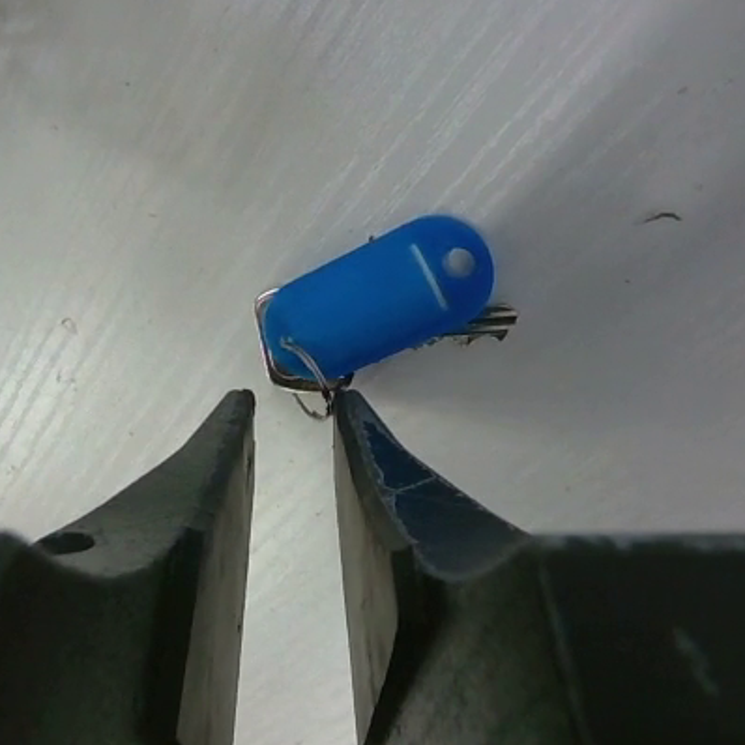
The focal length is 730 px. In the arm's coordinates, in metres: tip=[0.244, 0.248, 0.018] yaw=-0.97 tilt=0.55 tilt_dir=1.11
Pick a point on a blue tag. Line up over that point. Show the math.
Blue tag: at (409, 289)
Where the gripper would land: (301, 391)
Offset right in the image: about 0.022 m
Offset up in the image: about 0.029 m
Image right, in the arm's axes = (cos(yaw), sin(yaw)) = (cos(-0.97), sin(-0.97)) = (0.565, -0.825)
Image up, in the arm's axes = (-sin(yaw), cos(yaw)) = (0.825, 0.565)
Move = offset right * image right + offset up * image up = 0.022 * (0.565, -0.825) + 0.029 * (0.825, 0.565) = (0.036, -0.002) m
Goal = tip + move = (0.244, 0.248) + (0.036, -0.002) = (0.280, 0.246) m
Length of the move = sqrt(0.036^2 + (-0.002)^2) = 0.036 m
Already lined up (within 0.02 m)? 0.036 >= 0.02, so no
